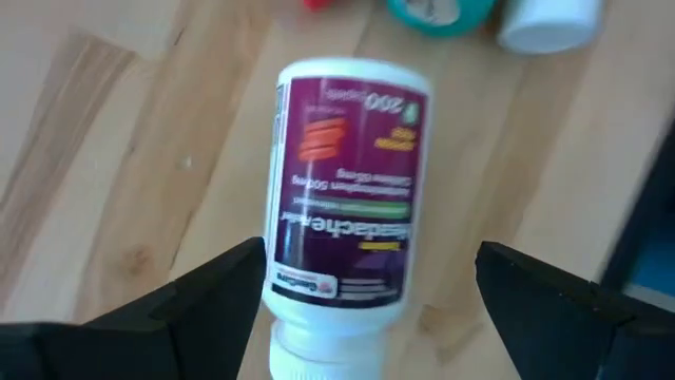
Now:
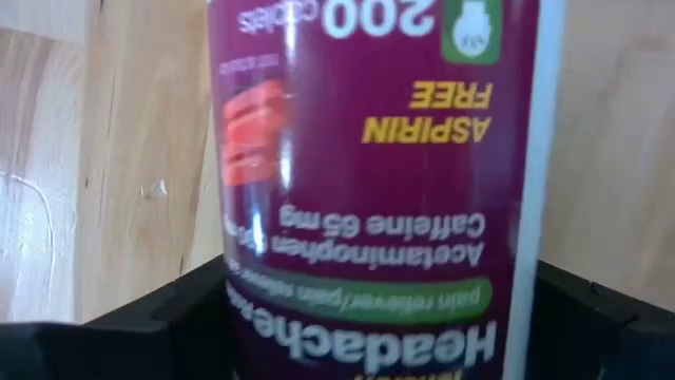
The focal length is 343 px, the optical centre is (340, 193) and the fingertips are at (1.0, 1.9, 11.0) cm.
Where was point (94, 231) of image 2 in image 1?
[130, 181]
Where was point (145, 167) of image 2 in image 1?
[180, 146]
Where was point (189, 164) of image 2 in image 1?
[211, 149]
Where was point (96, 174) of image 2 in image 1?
[142, 144]
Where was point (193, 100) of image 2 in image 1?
[223, 111]
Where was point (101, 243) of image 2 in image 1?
[134, 190]
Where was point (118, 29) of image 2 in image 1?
[184, 57]
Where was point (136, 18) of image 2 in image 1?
[198, 54]
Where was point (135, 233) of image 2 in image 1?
[163, 186]
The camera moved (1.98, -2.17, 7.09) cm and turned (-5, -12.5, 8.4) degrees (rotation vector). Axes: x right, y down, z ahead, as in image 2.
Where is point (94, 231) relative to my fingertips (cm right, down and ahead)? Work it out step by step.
Same point in image 1: (130, 181)
Lens distortion: small
Without the rotation = (130, 181) rotated by (5, 12.5, -8.4) degrees = (220, 176)
Shift in x = 220 − 94 = 126 px
Pixels from centre = 220 − 340 = -120 px
Depth = (focal length × move right − pixels from centre × move ahead) ÷ shift = (343 × 1.98 − (-120) × 7.09) ÷ 126 = (679.14 − (-850.8)) ÷ 126 = 1529.94 ÷ 126 = 12.1 cm
Right of the camera = (x − centre x) × depth ÷ focal length = (94 − 340) × 12.1 ÷ 343 = -8.7 cm
Down from the camera = (y − centre y) × depth ÷ focal length = (231 − 193) × 12.1 ÷ 343 = 1.3 cm
Offset = (right, down, depth) − fingertips = (-8.7, 1.3, 12.1) − (1.0, 1.9, 11.0) = (-9.7, -0.6, 1.1) cm
Between the fingers? no
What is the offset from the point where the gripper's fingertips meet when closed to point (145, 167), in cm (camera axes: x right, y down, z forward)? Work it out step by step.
Same point in image 1: (180, 146)
Lens distortion: small
Without the rotation = (180, 146) rotated by (5, 12.5, -8.4) degrees = (256, 137)
Shift in x = 256 − 145 = 111 px
Pixels from centre = 256 − 340 = -84 px
Depth = (focal length × move right − pixels from centre × move ahead) ÷ shift = (343 × 1.98 − (-84) × 7.09) ÷ 111 = (679.14 − (-595.56)) ÷ 111 = 1274.7 ÷ 111 = 11.5 cm
Right of the camera = (x − centre x) × depth ÷ focal length = (145 − 340) × 11.5 ÷ 343 = -6.5 cm
Down from the camera = (y − centre y) × depth ÷ focal length = (167 − 193) × 11.5 ÷ 343 = -0.9 cm
Offset = (right, down, depth) − fingertips = (-6.5, -0.9, 11.5) − (1.0, 1.9, 11.0) = (-7.5, -2.8, 0.5) cm
Between the fingers? no
